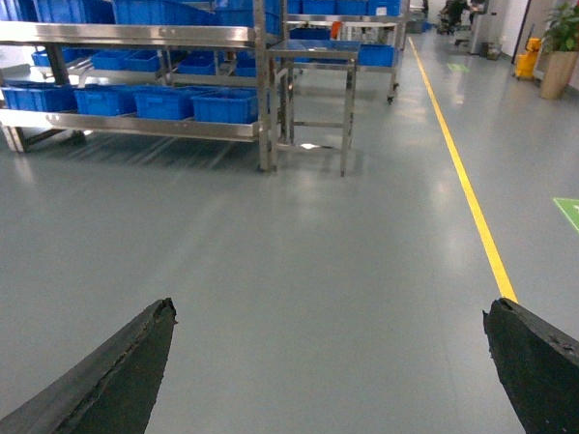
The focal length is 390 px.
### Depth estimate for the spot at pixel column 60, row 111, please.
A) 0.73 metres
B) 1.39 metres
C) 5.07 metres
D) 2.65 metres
D

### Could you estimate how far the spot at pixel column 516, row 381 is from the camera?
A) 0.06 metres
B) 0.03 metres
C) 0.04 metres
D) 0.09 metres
D

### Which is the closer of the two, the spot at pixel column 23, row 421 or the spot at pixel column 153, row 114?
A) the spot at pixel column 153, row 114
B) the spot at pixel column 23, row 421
B

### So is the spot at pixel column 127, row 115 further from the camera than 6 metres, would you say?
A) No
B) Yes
A

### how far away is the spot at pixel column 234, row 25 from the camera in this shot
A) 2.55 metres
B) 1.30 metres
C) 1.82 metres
A

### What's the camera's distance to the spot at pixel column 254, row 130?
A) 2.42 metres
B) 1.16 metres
A

